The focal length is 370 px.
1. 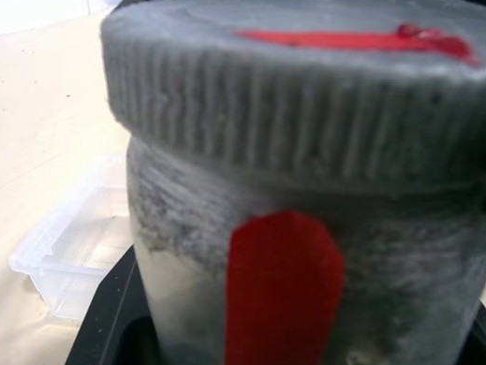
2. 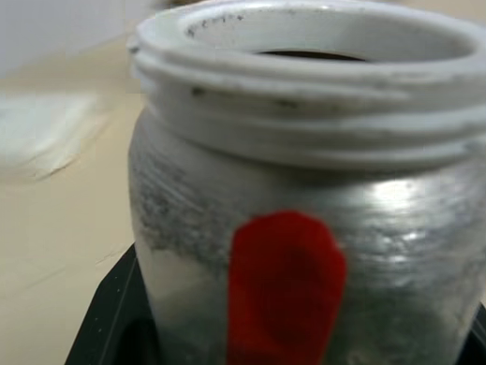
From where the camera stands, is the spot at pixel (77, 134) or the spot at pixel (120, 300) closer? spot at pixel (120, 300)
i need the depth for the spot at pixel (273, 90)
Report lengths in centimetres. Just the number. 8.2
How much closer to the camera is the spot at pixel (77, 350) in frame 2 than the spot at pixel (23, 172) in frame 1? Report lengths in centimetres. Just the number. 22.5
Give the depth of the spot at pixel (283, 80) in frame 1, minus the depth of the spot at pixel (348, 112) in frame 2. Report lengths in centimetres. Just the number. -4.6
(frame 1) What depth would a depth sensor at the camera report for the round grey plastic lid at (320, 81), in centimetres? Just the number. 4.4
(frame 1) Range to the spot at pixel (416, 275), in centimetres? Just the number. 5.5
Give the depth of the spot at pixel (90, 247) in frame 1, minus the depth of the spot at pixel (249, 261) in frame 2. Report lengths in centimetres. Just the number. 16.8
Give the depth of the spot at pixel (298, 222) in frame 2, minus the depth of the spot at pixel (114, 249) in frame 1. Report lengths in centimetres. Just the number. -16.2
